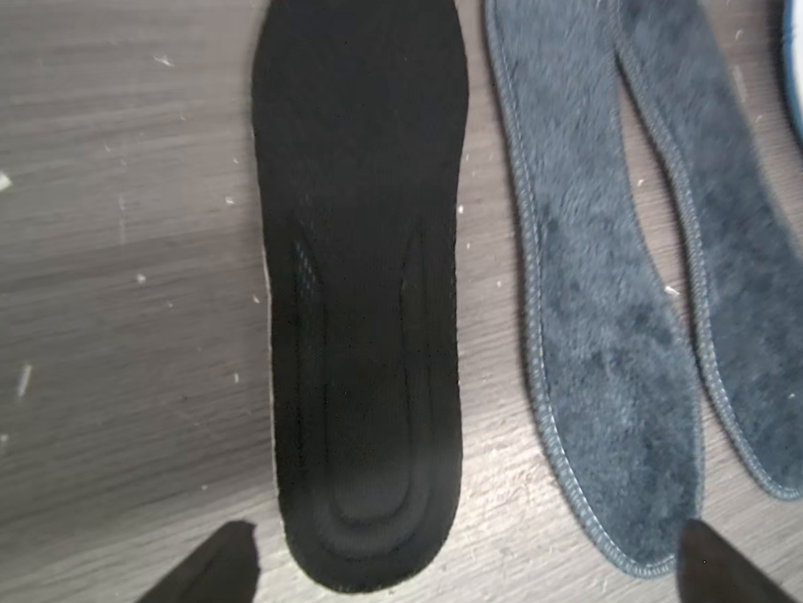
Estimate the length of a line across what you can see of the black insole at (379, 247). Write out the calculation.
Real size ≈ 6.8 cm
Edge pixels: (265, 247), (454, 247)
Size in the image = 454 - 265 = 189 px
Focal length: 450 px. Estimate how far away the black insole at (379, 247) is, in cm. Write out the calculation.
Depth = focal length · real size / size in the image = 450 · 6.8 / 189 = 16.2 cm
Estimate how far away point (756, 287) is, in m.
0.221
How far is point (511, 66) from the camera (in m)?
0.192
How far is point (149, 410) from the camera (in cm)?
14.6
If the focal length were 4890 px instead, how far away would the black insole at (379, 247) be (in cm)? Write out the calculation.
Depth = focal length · real size / size in the image = 4890 · 6.8 / 189 = 175.9 cm
